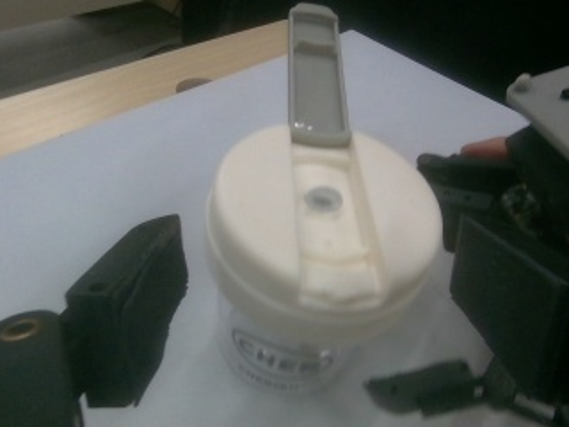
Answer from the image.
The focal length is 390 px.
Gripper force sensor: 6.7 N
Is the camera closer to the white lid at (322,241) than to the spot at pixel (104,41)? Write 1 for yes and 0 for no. 1
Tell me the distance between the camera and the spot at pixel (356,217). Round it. 13 cm
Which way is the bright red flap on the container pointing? The flap is grey, not red; it points up, away from the camera.
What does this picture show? A clear container with a cream-white lid and a raised grey flap stands on a pale surface, with dark gripper parts on both sides.
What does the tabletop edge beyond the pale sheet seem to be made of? It seems to be made of light-coloured wood.
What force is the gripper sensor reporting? The gripper force sensor reports 6.7 N.
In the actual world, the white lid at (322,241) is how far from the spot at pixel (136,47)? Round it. 189 cm
